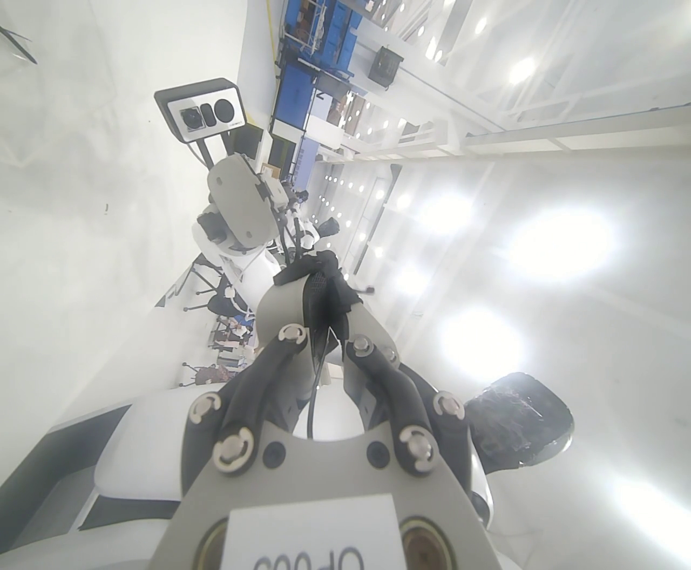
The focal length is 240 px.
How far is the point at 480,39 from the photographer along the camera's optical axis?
4037 millimetres

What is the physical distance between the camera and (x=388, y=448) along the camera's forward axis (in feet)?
0.200

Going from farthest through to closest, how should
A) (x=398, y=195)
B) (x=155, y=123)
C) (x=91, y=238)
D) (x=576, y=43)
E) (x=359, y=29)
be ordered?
1. (x=398, y=195)
2. (x=359, y=29)
3. (x=576, y=43)
4. (x=155, y=123)
5. (x=91, y=238)

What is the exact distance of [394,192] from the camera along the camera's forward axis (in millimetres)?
5945

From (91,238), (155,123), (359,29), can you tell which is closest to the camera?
(91,238)

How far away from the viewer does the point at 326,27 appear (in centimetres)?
418.1

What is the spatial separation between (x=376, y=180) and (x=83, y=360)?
22.629 ft

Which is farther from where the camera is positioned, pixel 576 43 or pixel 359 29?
pixel 359 29

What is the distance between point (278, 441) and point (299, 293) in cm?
6.7

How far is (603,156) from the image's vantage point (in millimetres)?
2745

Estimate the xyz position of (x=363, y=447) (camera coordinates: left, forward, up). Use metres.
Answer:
(-0.008, 0.061, -0.042)

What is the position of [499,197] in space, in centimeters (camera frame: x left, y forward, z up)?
(-260.9, 376.7, 134.6)

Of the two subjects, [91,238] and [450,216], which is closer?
[91,238]

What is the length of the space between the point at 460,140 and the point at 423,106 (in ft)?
3.261

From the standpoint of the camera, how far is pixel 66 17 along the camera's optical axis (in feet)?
0.555

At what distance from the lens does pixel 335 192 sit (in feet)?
22.887

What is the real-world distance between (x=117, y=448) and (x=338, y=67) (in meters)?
5.901

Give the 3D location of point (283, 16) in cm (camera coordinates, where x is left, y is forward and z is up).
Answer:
(82.9, 409.6, 454.0)

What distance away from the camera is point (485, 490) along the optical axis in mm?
411

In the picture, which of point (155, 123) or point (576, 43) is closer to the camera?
point (155, 123)

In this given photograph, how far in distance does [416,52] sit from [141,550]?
6.109m

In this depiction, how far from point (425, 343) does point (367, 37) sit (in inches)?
222.03

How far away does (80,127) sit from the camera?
0.202 m
